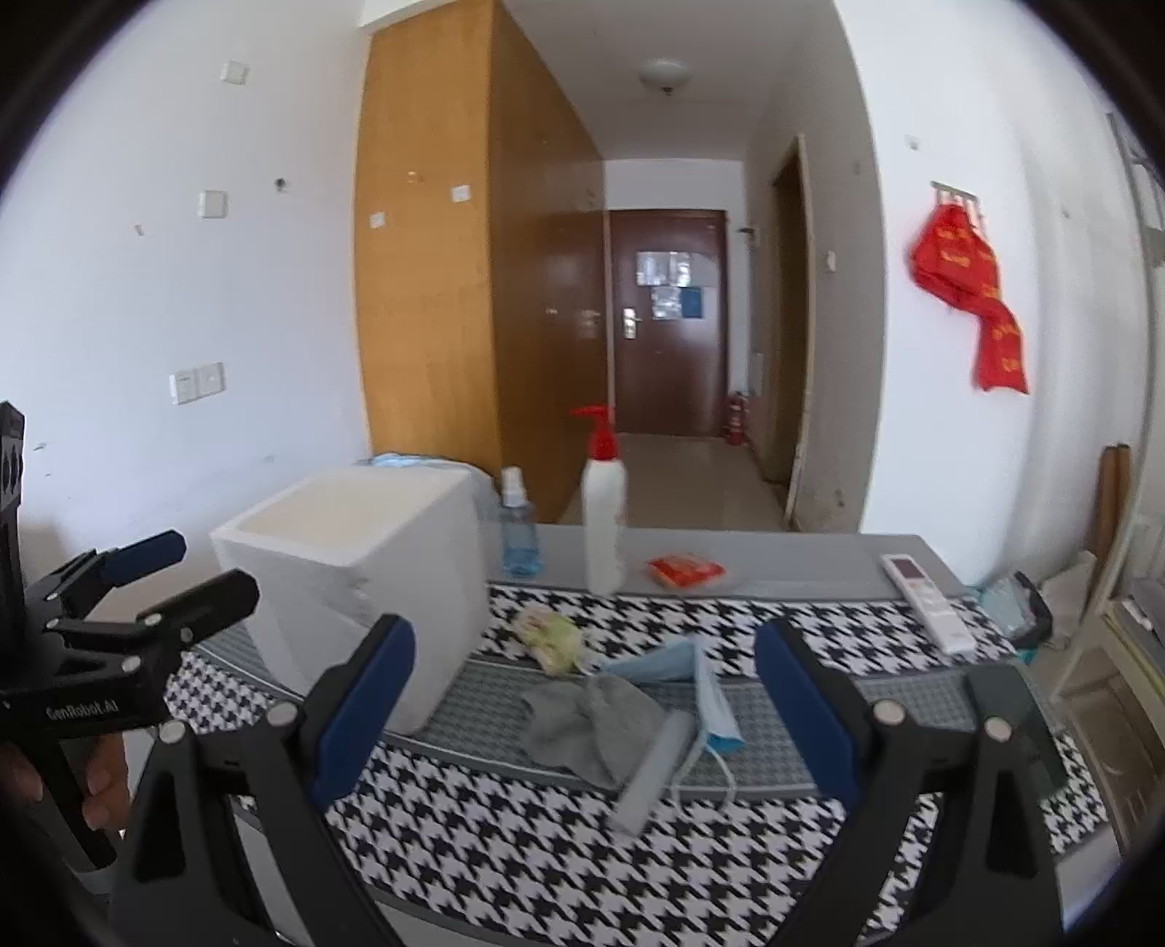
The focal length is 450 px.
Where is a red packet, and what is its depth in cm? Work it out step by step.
Location: (685, 569)
Endpoints: (649, 572), (724, 572)
Apparent size = 724 - 649 = 75 px
Real size ≈ 8.5 cm
Distance = focal length × real size / apparent size = 450 × 8.5 / 75 = 51.0 cm
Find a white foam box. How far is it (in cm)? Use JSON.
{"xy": [350, 576], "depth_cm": 23.4}
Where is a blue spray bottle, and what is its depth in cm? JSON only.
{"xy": [518, 525], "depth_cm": 49.6}
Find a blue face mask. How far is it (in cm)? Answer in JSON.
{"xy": [711, 696], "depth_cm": 29.7}
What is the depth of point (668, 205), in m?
3.183
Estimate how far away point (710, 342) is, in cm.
357.2
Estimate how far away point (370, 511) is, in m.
0.407
